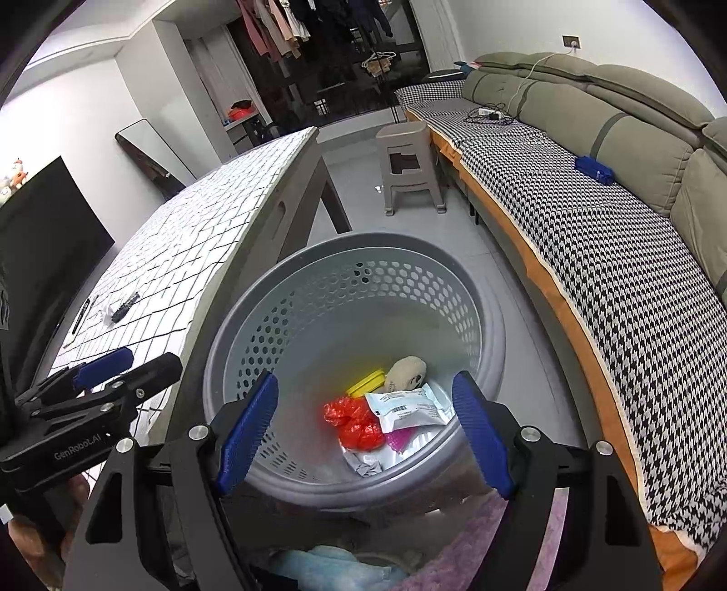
Operator: I'd like the distance from the camera to the spot at pixel (221, 435).
(A) 7 cm
(B) 26 cm
(C) 11 cm
(D) 17 cm
Robot: (A)
Operator: Is the spot at pixel (489, 301) farther from the camera than the spot at pixel (434, 290), or is it the other way around?
(A) the spot at pixel (489, 301)
(B) the spot at pixel (434, 290)
Robot: (B)
Operator: how far behind the spot at pixel (471, 117), depth-wise, is the spot at pixel (368, 108)?
(A) 111 cm
(B) 221 cm
(C) 79 cm
(D) 157 cm
Robot: (D)
Operator: Give me the depth of the spot at pixel (449, 141).
(A) 205 cm
(B) 360 cm
(C) 117 cm
(D) 67 cm
Robot: (C)
